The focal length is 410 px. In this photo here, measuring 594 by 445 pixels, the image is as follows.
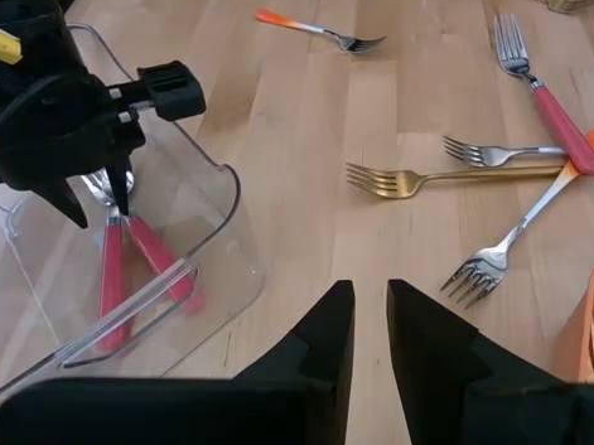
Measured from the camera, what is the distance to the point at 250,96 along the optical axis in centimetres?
41.4

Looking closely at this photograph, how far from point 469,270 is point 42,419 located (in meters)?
0.281

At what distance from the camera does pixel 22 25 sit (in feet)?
0.694

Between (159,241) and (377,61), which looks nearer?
(159,241)

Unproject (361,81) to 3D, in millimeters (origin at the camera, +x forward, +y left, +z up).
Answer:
(399, -64, 139)

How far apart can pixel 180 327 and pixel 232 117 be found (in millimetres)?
206

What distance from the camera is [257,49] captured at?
45.2 centimetres

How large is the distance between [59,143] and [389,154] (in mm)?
240

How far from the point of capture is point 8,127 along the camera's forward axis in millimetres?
199

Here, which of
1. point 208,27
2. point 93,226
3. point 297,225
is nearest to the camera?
point 297,225

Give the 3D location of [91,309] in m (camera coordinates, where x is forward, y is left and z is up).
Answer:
(0.318, 0.153, -0.065)

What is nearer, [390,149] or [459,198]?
[459,198]

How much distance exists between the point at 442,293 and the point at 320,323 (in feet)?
0.731

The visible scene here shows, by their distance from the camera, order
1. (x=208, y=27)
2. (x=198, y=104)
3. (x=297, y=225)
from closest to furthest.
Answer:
(x=198, y=104) < (x=297, y=225) < (x=208, y=27)

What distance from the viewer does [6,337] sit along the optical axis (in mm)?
318

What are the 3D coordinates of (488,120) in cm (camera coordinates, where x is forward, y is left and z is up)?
(34.7, -16.9, 9.0)

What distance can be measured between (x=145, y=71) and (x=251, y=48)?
8.07 inches

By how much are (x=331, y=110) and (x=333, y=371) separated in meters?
0.350

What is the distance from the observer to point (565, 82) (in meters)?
0.355

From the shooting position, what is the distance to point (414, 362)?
0.079 meters

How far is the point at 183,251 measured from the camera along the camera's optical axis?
331 millimetres

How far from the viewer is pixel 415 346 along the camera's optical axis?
7.8cm

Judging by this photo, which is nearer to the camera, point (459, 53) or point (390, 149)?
point (390, 149)
